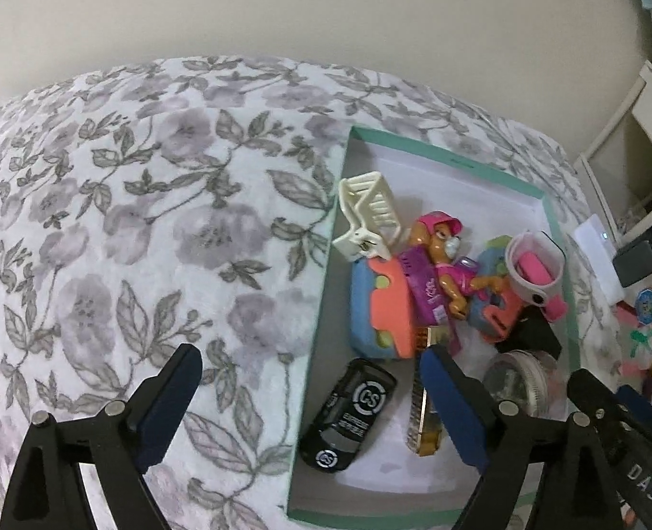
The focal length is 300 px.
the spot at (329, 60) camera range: 35.3 centimeters.
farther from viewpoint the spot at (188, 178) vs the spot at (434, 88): The spot at (434, 88).
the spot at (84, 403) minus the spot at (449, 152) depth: -10.5 centimeters.
